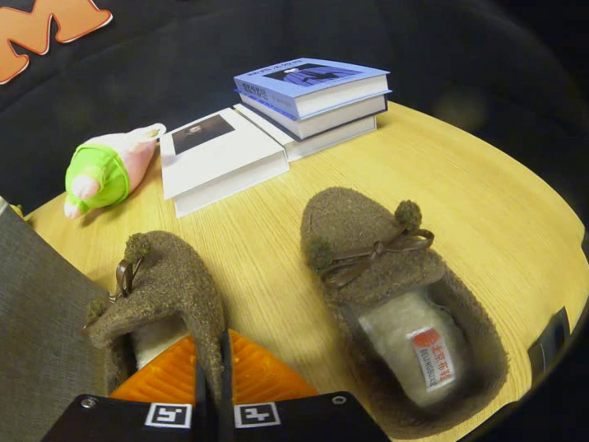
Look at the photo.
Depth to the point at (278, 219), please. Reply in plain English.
In camera coordinates, the point at (278, 219) has a depth of 11.5 in.
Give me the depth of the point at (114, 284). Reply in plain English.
The scene depth at the point at (114, 284) is 10.2 in.
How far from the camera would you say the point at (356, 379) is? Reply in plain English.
The distance between the lens and the point at (356, 379) is 6.1 in.
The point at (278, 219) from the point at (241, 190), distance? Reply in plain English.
As the crow flies, the point at (278, 219) to the point at (241, 190) is 3.3 in.
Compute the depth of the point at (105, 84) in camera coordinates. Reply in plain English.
From the viewpoint of this photo, the point at (105, 84) is 17.6 in away.
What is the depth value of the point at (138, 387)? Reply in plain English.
Seen from the camera, the point at (138, 387) lies at a depth of 2.8 in.
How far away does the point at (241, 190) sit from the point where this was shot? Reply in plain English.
By my estimate, the point at (241, 190) is 13.5 in from the camera.
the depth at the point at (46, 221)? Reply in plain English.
Seen from the camera, the point at (46, 221) lies at a depth of 16.5 in.
